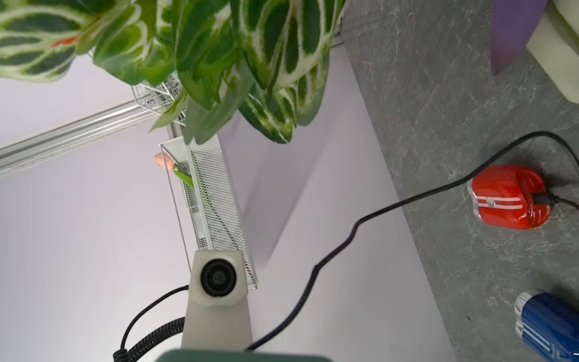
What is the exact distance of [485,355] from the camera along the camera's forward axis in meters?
0.544

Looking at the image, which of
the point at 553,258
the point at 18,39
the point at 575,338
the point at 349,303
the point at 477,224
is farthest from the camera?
the point at 349,303

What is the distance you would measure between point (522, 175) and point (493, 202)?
0.034 metres

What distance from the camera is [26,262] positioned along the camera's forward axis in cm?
71.0

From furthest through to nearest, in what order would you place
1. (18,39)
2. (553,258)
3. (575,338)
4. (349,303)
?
1. (349,303)
2. (553,258)
3. (575,338)
4. (18,39)

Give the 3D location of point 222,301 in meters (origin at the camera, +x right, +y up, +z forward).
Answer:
(-0.037, -0.060, 0.185)

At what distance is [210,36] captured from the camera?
130 mm

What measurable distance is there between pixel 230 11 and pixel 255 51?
0.062 ft

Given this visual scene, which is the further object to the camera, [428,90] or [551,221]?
[428,90]

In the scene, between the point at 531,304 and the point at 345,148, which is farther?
the point at 345,148

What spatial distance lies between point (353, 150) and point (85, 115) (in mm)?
574

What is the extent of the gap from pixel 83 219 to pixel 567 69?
795mm

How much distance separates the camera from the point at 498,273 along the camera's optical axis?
456mm

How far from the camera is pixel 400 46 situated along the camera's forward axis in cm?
52.5

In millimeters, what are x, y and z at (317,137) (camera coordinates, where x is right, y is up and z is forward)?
(53, 82, 769)

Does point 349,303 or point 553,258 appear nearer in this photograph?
point 553,258

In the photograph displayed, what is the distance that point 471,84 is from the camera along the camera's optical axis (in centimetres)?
40.3

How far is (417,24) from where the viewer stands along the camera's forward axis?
18.49 inches

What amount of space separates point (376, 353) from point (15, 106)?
0.817 m

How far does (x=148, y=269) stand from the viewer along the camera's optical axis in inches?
27.99

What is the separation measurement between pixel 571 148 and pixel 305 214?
48.1 cm

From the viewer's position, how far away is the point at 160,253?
2.352 ft

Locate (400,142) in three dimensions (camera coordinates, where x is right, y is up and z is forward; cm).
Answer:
(17.3, 5.5, 61.6)
